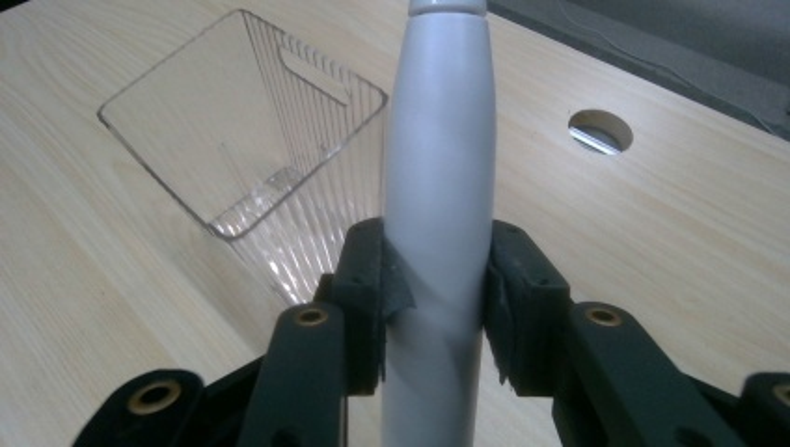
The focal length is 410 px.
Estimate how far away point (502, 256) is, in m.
0.087
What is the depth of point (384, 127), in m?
0.177
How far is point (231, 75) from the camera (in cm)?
22.7
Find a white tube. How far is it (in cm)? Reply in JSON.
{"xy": [442, 120], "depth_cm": 8.4}
